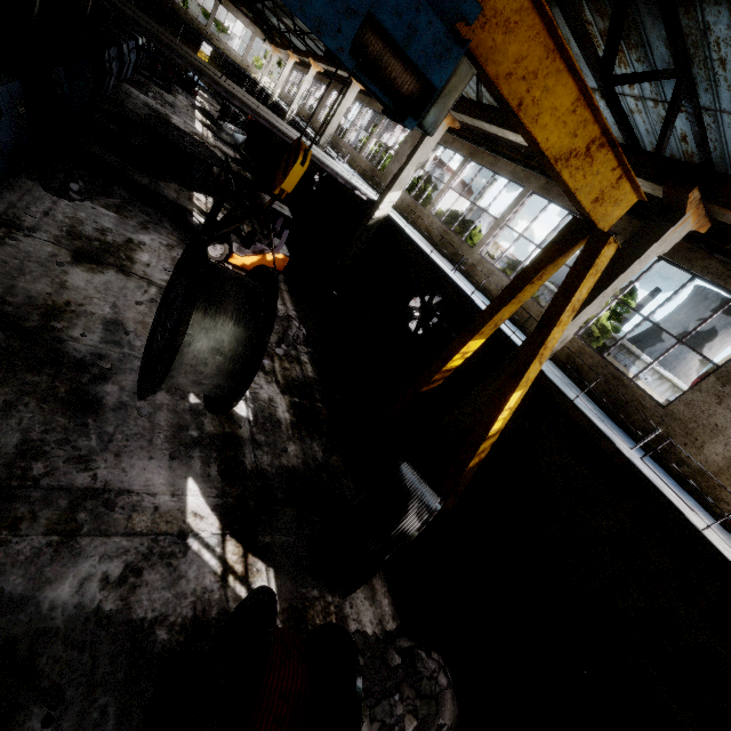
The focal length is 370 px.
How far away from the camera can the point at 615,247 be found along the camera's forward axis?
5523mm

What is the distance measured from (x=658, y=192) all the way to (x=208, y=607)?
32.7 ft

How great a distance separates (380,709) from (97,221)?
11595 millimetres

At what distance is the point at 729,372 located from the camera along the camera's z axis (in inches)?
294

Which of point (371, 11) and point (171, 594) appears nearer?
point (371, 11)

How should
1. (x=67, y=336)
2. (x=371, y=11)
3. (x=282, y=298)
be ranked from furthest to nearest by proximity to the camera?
(x=282, y=298)
(x=67, y=336)
(x=371, y=11)

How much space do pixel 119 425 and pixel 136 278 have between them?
4.41m

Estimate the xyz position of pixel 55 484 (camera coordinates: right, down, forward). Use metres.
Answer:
(-3.80, 1.46, 4.48)

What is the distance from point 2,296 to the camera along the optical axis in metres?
5.97

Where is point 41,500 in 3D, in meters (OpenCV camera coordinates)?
(-3.80, 1.59, 4.29)

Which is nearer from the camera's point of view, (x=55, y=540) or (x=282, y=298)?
(x=55, y=540)

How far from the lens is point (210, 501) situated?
5543mm

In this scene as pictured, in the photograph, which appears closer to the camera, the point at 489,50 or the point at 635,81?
the point at 489,50

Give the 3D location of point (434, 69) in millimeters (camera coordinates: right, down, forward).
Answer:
(630, -2704, 3334)

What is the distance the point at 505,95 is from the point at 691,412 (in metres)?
7.72

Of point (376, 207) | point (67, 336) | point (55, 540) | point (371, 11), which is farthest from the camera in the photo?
point (376, 207)

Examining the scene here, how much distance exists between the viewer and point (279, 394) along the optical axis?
8500 mm

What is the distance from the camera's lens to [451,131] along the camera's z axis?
16.6 metres

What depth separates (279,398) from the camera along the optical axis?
8406 millimetres

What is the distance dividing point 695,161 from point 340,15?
9.96 meters

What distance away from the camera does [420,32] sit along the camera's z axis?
3.13m

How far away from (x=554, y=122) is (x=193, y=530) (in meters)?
7.00

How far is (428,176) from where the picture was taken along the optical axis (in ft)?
143
